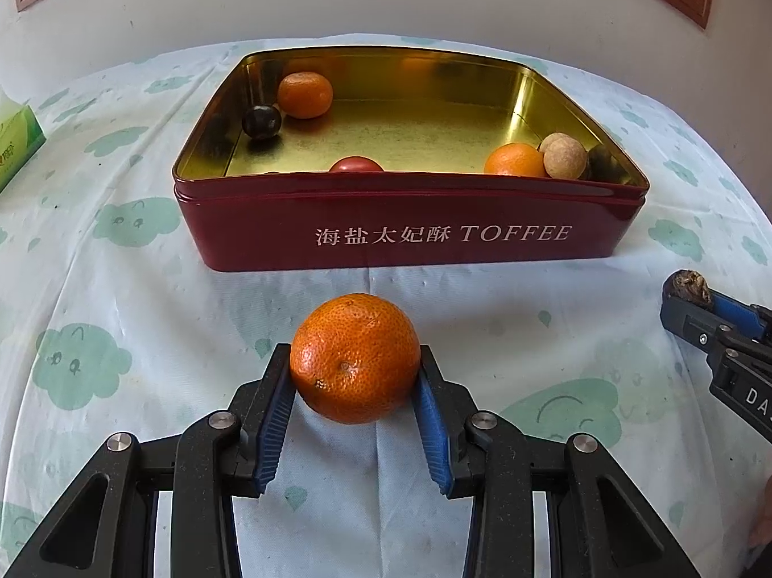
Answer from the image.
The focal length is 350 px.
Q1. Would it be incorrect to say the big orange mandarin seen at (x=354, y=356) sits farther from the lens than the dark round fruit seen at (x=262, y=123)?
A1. yes

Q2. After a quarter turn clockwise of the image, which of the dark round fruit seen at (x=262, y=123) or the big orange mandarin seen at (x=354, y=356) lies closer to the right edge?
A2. the dark round fruit

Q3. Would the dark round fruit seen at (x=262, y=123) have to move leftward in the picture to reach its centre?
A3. no

